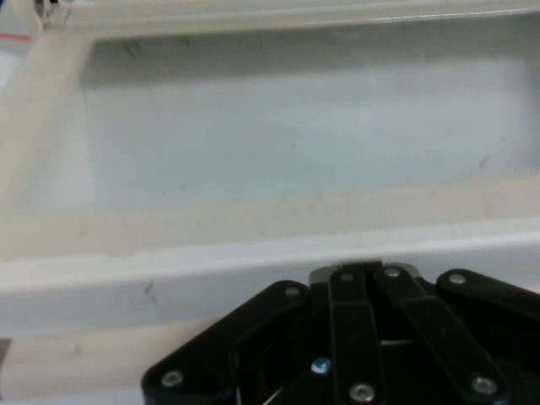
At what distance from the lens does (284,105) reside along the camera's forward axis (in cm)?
32.8

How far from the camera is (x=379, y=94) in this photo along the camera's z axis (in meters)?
0.331

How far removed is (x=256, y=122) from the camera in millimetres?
326

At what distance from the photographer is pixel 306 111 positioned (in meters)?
0.328

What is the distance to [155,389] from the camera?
0.336 ft

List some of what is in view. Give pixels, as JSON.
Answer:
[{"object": "cream bar", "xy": [253, 271]}, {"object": "black linkage", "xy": [363, 338]}]

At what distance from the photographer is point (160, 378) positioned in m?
0.106

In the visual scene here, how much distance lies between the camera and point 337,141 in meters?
0.328
